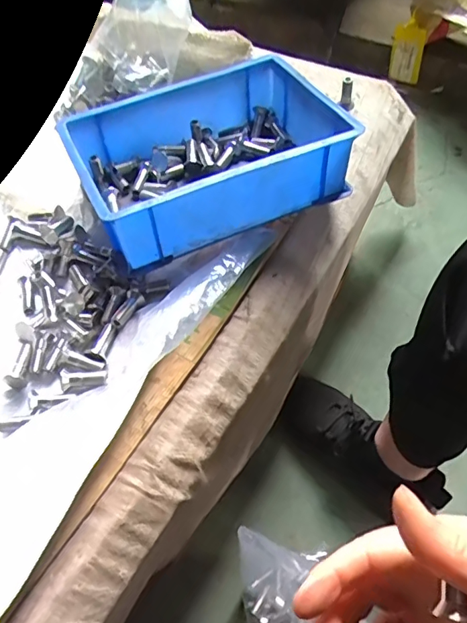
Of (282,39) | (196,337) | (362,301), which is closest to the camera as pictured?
(196,337)

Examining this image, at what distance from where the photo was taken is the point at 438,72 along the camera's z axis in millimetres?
967

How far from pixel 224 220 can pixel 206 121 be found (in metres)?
0.158

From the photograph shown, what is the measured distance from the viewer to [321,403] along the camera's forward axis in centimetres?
67.4

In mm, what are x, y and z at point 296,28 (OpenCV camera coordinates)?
(134, -604, 1045)

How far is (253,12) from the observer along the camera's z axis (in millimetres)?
1042

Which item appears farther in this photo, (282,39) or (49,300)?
(282,39)

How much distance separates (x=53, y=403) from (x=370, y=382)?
1.583ft

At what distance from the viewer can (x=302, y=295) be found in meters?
0.470

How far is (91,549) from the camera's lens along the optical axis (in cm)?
34.2

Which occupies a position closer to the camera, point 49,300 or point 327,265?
point 49,300

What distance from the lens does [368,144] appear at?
541 mm

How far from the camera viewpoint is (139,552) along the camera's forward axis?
36.2cm

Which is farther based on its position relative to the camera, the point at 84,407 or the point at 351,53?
the point at 351,53

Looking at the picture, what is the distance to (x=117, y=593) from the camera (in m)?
0.349

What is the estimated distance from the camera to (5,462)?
35.4cm

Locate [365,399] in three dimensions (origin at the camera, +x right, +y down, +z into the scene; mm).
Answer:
(188, 126, 699)

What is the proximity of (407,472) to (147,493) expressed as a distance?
0.308 meters

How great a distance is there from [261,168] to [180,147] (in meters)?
0.150

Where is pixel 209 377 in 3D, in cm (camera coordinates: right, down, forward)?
(-2.0, 5.6, 41.2)

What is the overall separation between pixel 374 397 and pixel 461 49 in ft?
2.247

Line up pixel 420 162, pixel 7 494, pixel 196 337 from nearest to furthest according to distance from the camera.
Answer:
pixel 7 494 < pixel 196 337 < pixel 420 162

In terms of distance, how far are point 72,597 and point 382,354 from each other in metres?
0.560
